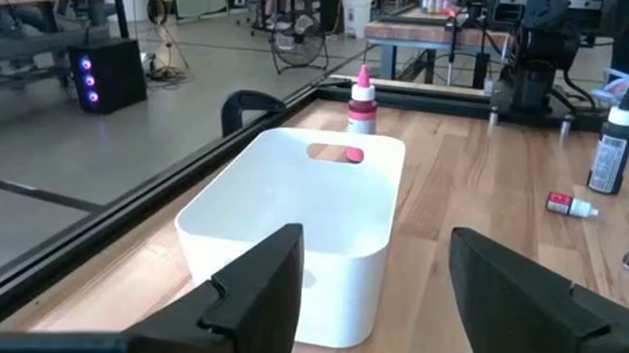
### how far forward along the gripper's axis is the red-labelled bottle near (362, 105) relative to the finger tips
43.1 centimeters

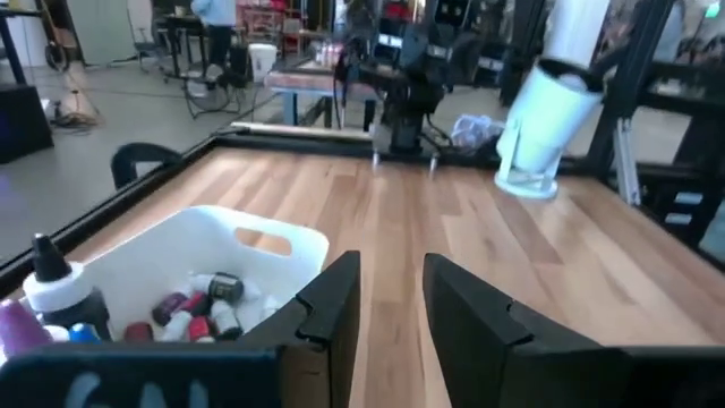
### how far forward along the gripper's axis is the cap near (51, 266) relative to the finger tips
7.5 centimeters

